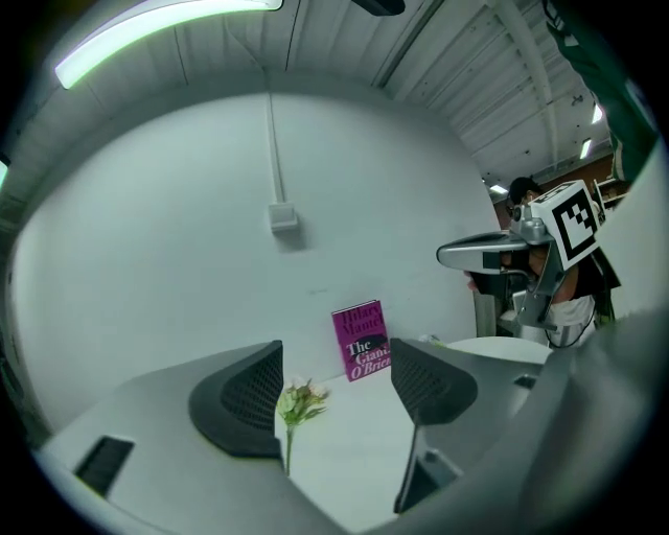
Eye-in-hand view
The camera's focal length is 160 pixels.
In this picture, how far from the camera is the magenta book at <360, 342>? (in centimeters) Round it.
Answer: About 46 centimeters.
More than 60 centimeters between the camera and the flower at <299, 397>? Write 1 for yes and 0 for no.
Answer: 0
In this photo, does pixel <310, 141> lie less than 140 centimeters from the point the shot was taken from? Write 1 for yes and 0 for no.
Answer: 1
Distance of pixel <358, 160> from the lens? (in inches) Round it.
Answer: Roughly 25 inches from the viewpoint.
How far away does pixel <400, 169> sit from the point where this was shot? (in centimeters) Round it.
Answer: It's 72 centimeters away.
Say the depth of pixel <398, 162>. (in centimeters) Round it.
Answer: 72 centimeters.
